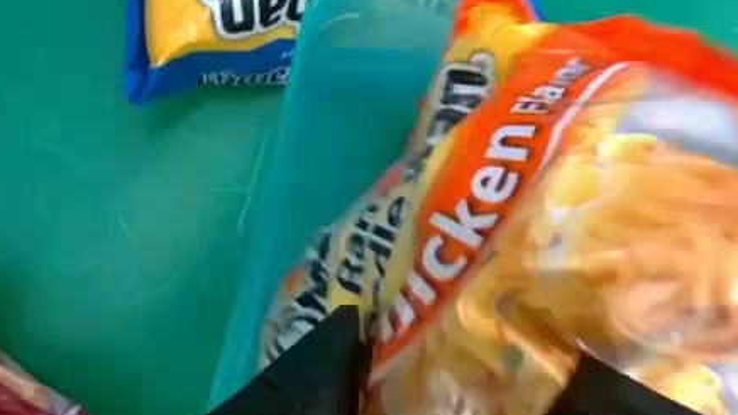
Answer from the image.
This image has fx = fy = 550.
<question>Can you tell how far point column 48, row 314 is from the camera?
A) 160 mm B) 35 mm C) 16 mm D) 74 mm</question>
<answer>A) 160 mm</answer>
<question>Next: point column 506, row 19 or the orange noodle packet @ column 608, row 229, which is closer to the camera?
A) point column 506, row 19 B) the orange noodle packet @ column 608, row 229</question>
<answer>B) the orange noodle packet @ column 608, row 229</answer>
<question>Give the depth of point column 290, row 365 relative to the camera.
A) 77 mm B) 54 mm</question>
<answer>A) 77 mm</answer>
